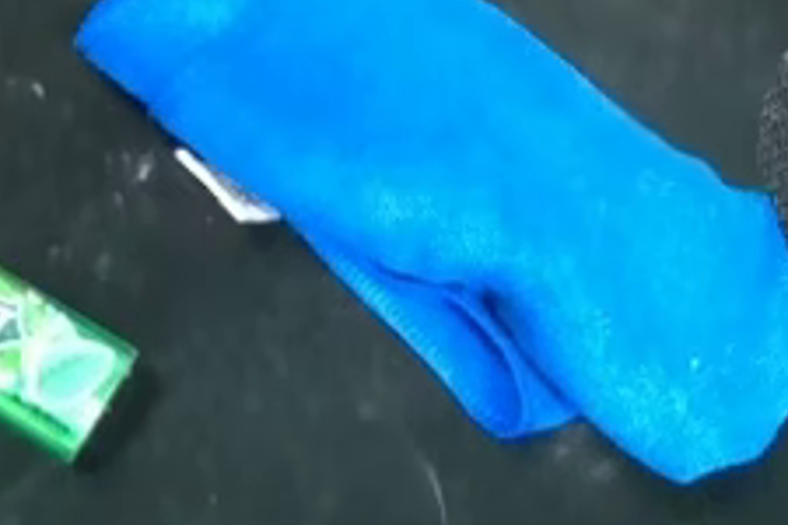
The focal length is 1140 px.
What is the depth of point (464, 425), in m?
0.30
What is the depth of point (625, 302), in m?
0.27
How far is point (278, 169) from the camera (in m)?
0.28
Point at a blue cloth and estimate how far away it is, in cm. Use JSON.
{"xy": [548, 246], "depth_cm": 26.6}
